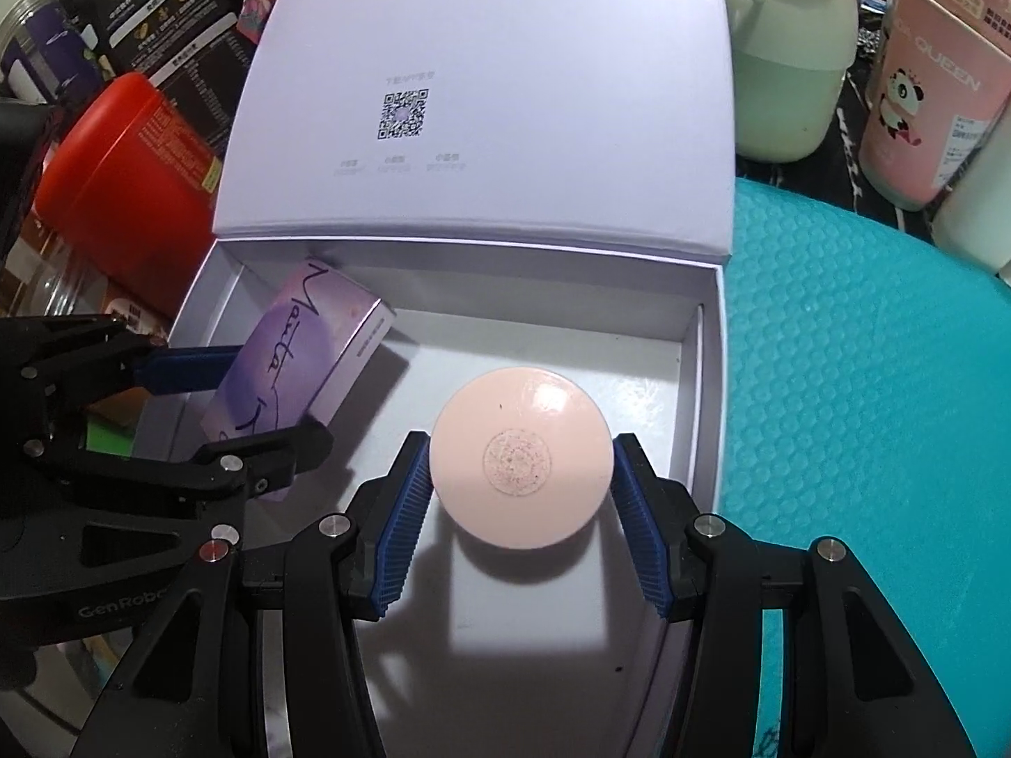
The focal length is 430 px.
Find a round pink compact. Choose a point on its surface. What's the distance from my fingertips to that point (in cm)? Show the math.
Where the fingertips would meet: pixel (526, 446), depth ≈ 12.9 cm
Round pink compact: pixel (521, 445), depth ≈ 10.5 cm
Forward = object depth - fingertip depth = 10.5 - 12.9 = -2.4 cm
Right of the fingertips ≈ -0.1 cm
Down from the fingertips ≈ -0.7 cm
Total distance = √(forward² + right² + down²) = √((-2.4)² + (-0.1)² + (-0.7)²) = 2.5 cm
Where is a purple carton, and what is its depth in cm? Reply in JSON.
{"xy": [305, 353], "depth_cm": 14.3}
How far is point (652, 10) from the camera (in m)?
0.111
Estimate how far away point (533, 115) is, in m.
0.124
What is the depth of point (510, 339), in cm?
17.8
